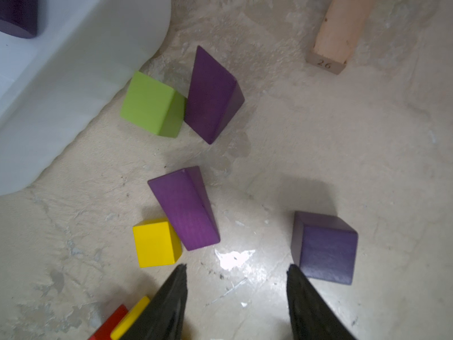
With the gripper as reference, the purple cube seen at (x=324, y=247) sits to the right.
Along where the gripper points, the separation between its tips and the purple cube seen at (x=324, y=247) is 1.6 centimetres.
